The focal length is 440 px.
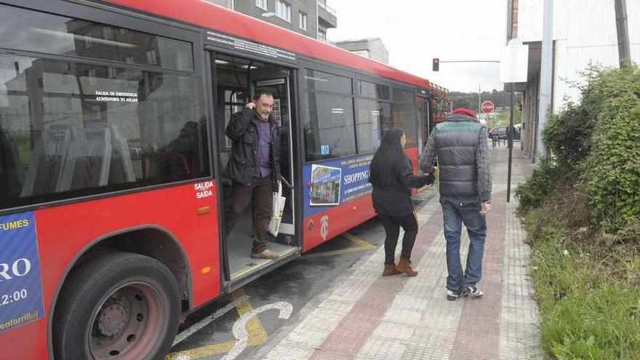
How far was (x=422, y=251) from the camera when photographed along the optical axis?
249 inches

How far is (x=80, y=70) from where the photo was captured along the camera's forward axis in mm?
2793

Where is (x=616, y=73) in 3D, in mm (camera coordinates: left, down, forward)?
(-4090, -1476, 6125)

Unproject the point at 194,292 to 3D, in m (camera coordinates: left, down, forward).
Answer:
(1.03, 0.92, 3.64)

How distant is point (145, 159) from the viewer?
127 inches

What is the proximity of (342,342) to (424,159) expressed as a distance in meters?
2.00

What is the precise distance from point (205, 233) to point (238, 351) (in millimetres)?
1014

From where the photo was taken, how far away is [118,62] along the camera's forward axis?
9.91 feet

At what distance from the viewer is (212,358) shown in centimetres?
359

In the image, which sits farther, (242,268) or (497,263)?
(497,263)

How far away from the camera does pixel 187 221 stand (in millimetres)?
3518

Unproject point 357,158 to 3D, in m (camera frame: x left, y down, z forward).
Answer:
(-0.57, -0.32, 6.70)

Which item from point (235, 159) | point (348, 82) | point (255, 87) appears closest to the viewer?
point (235, 159)

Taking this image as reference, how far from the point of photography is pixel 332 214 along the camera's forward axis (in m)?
5.95

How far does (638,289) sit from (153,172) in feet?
13.8

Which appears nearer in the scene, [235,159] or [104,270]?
[104,270]

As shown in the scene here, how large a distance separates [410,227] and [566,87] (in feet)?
37.6

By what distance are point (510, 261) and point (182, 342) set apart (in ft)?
13.7

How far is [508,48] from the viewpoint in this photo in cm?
912

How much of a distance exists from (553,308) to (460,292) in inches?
35.8

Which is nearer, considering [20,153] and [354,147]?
[20,153]

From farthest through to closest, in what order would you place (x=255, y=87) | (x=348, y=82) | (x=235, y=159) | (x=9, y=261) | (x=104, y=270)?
(x=348, y=82) → (x=255, y=87) → (x=235, y=159) → (x=104, y=270) → (x=9, y=261)

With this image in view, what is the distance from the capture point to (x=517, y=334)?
379cm
